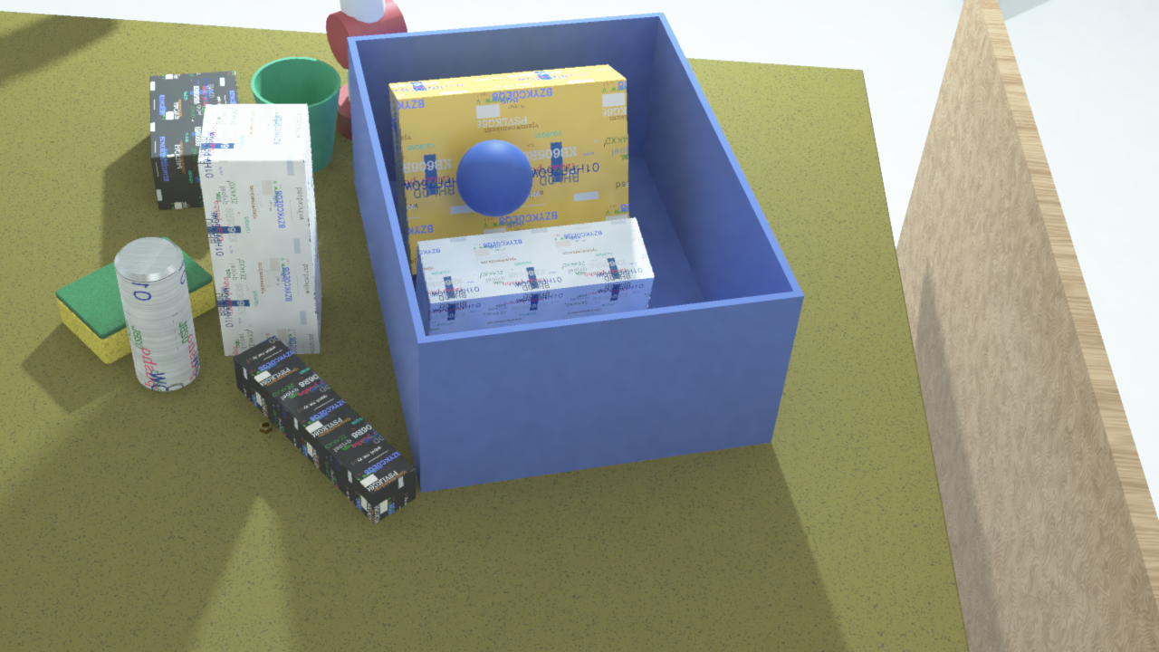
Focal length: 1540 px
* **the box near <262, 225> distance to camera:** 1.24 metres
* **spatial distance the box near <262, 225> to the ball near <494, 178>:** 0.20 metres
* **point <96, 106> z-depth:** 1.58 metres
